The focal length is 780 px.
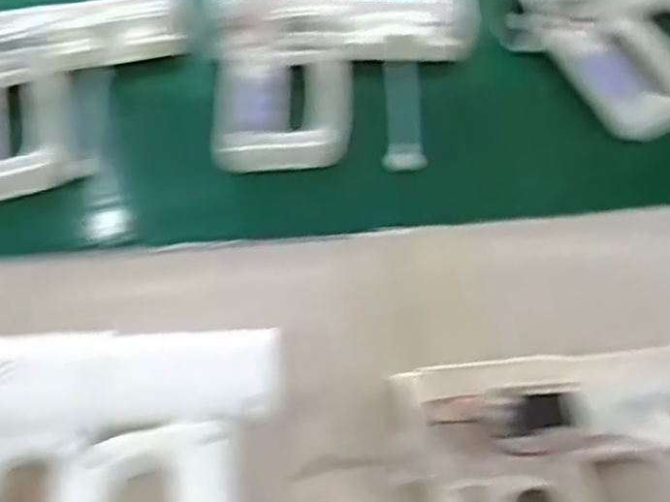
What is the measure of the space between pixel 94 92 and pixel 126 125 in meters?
0.040

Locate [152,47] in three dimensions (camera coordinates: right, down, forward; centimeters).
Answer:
(-14.6, -16.4, 62.0)

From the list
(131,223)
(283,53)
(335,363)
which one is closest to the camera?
(335,363)

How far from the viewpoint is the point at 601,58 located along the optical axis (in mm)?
662

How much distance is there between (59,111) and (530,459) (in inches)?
16.45

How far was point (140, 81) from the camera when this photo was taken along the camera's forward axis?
1.993 ft

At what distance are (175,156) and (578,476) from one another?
35.4cm

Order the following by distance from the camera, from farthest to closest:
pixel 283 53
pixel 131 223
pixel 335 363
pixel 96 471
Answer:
pixel 283 53
pixel 131 223
pixel 335 363
pixel 96 471

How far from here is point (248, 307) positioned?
18.85 inches

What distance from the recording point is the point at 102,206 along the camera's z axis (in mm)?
577

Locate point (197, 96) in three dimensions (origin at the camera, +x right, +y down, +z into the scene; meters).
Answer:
(-0.108, -0.121, 0.604)

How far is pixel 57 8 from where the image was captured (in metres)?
0.624

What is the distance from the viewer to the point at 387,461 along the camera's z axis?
17.28 inches

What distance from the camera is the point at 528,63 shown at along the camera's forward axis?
0.675 m

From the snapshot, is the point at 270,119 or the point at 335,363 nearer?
the point at 335,363

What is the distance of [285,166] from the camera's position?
23.43 inches

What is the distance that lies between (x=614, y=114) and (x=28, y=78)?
1.536 ft

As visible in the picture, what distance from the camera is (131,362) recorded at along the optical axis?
453 mm

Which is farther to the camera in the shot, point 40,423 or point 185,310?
point 185,310

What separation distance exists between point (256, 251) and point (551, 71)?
0.335 meters

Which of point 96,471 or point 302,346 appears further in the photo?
point 302,346

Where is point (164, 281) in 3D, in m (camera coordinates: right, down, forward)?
(-0.108, 0.019, 0.487)

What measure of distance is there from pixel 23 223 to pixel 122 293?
0.442 feet
